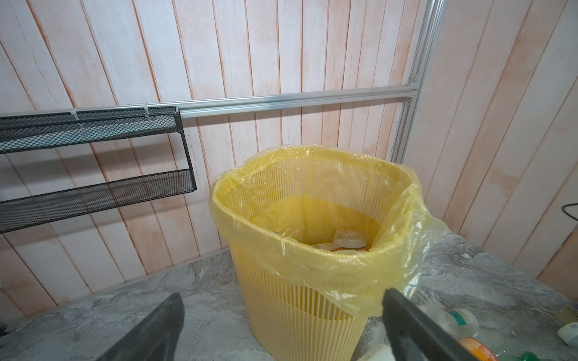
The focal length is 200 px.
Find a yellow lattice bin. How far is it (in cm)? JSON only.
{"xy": [299, 193], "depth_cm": 43.0}
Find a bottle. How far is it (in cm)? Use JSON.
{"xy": [458, 322], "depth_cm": 36.0}
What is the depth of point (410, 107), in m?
0.686
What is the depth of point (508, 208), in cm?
55.1
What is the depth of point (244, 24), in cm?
43.2
